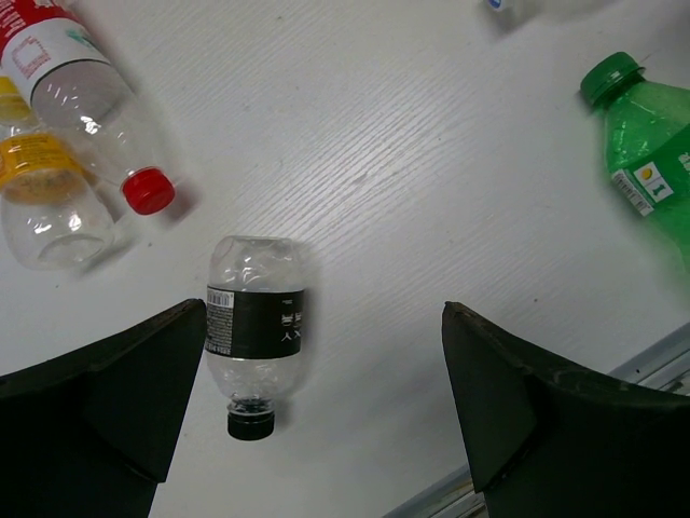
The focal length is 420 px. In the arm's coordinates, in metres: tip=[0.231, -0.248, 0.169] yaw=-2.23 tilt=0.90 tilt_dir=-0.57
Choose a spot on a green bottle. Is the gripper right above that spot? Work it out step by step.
Green bottle: pixel (648, 113)
Going straight down, the gripper lands at: (356, 289)
Offset right in the image ~ 0.174 m
Offset up in the image ~ 0.104 m
Image right, in the arm's axes = (cos(yaw), sin(yaw)) = (cos(-2.23), sin(-2.23)) = (-0.612, -0.790)
Image up, in the arm's axes = (-sin(yaw), cos(yaw)) = (0.790, -0.612)
Move = offset right * image right + offset up * image up = 0.174 * (-0.612, -0.790) + 0.104 * (0.790, -0.612) = (-0.024, -0.201) m
Goal = tip + move = (0.231, -0.248) + (-0.024, -0.201) = (0.207, -0.449) m
Length of the move = sqrt((-0.024)**2 + (-0.201)**2) = 0.202 m
Lined up (within 0.02 m)? 0.202 >= 0.02, so no
